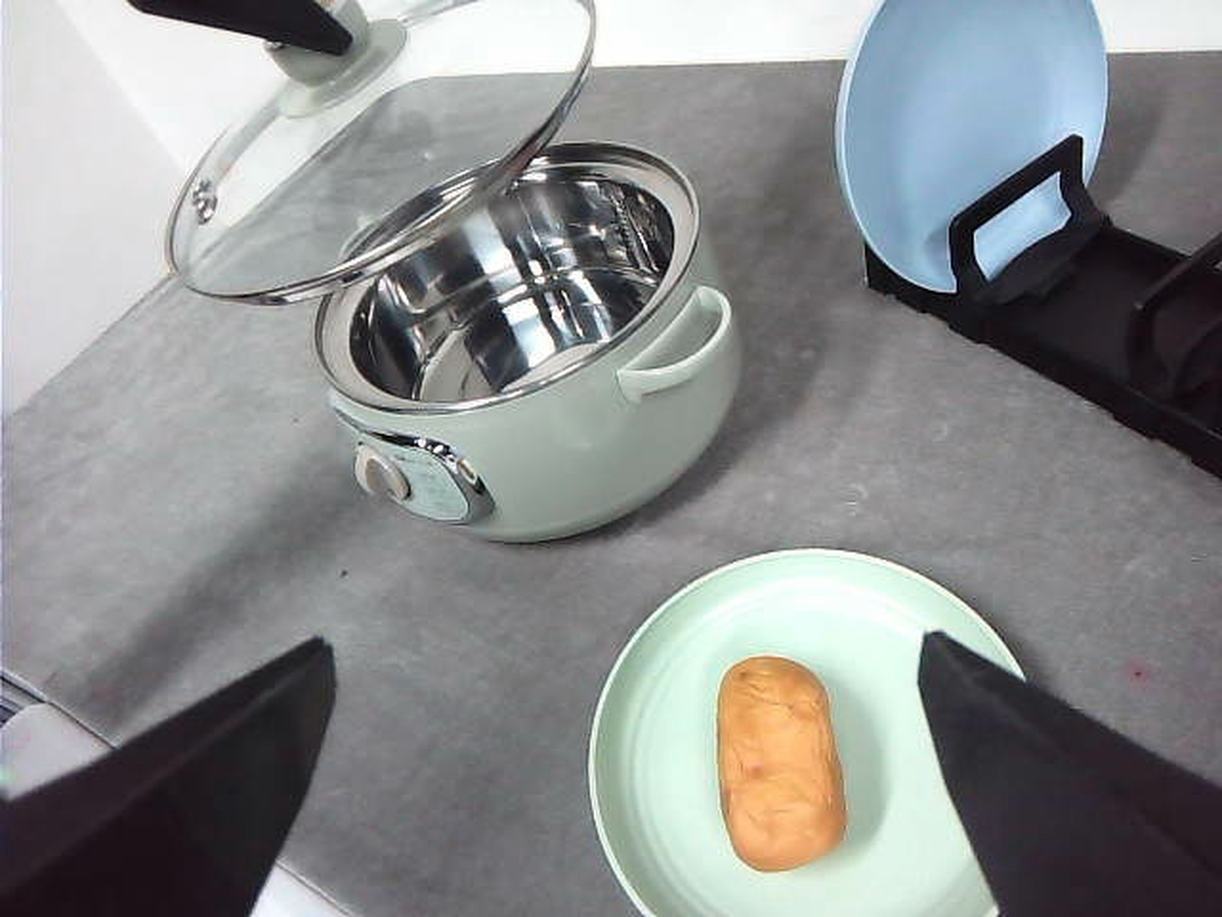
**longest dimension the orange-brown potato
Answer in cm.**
The real-world length of the orange-brown potato comes to approximately 8.8 cm.

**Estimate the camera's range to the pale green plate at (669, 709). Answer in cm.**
The pale green plate at (669, 709) lies at roughly 43.2 cm from the camera.

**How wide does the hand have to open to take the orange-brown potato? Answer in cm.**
Width-wise, the orange-brown potato comes in at 4.9 cm.

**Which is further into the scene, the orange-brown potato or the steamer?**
Of the two, the orange-brown potato and the steamer, the farther is the steamer.

